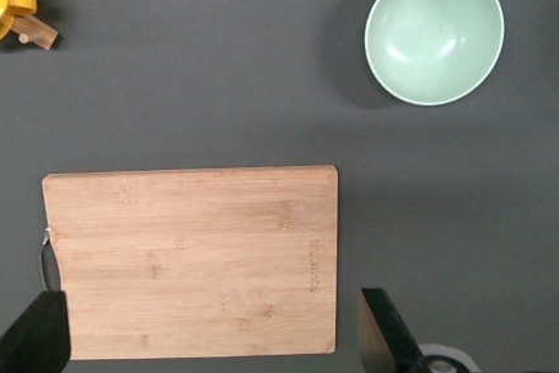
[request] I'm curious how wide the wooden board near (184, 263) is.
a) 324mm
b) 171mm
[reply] a
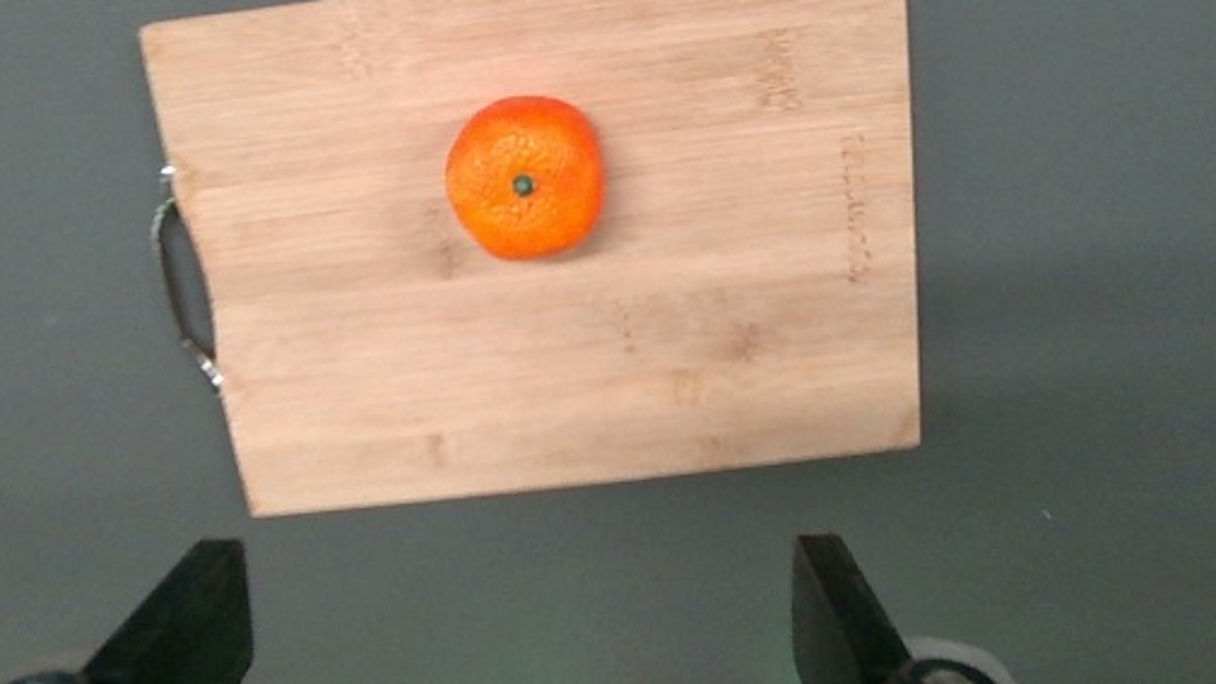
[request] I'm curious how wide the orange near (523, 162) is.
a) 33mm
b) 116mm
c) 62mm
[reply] c
